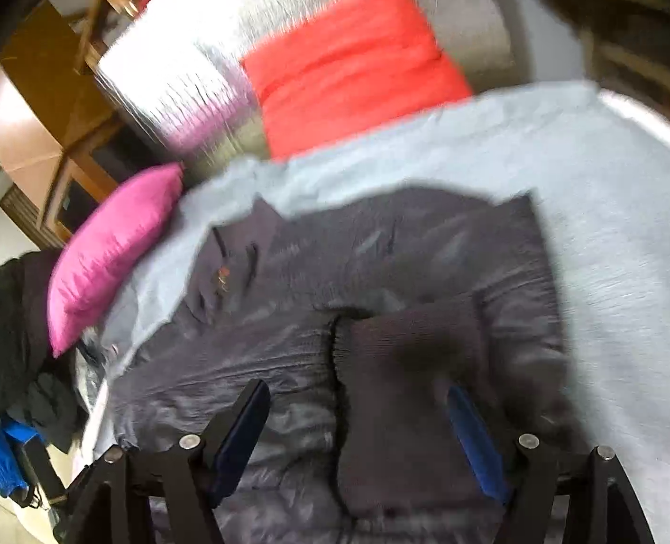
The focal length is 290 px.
From where the picture was taken, the spot at pixel x=264, y=75 is about 542 millimeters away.
The spot at pixel x=332, y=94 lies at roughly 467 millimeters from the camera.
The spot at pixel x=295, y=500 and the spot at pixel x=449, y=465 are 83 millimeters apart.
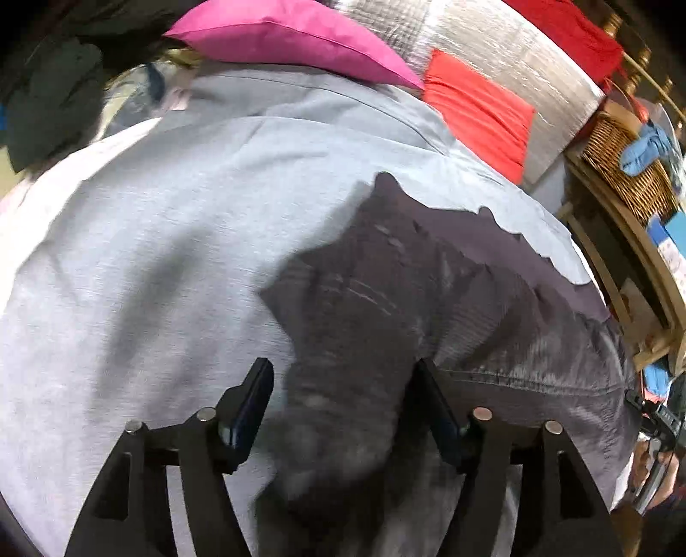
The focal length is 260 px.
From where the picture was taken, the spot at pixel x=128, y=226 is about 152 millimeters away.
The spot at pixel x=338, y=388 lies at roughly 116 millimeters from the camera.
The spot at pixel x=357, y=364 and the spot at pixel x=128, y=226 are 203 millimeters apart.
